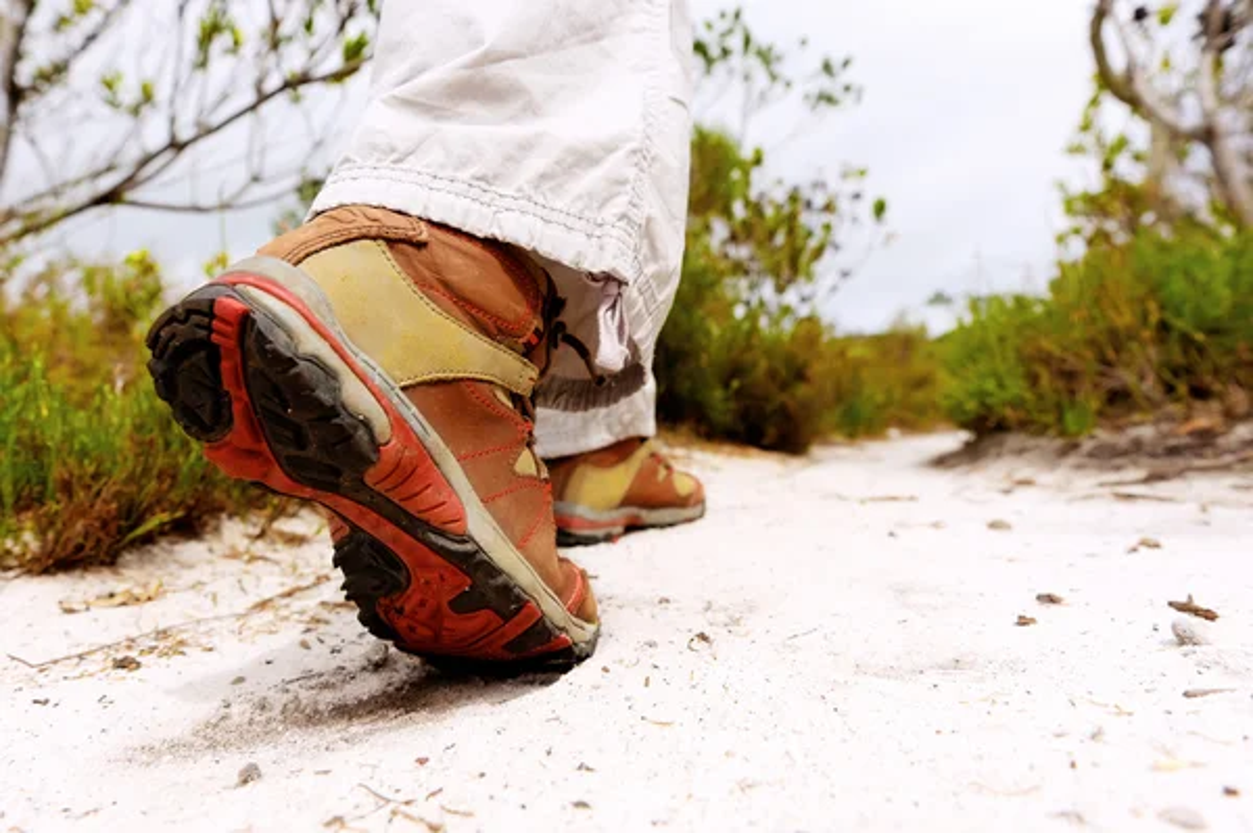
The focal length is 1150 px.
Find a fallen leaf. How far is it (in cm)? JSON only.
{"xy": [115, 598], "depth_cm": 79.2}
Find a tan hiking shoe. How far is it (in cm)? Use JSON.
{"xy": [395, 424], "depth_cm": 51.4}
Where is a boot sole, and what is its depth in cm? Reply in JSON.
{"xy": [356, 470], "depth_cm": 49.5}
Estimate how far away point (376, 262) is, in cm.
54.2
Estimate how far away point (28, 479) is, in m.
0.86
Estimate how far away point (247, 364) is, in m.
0.48
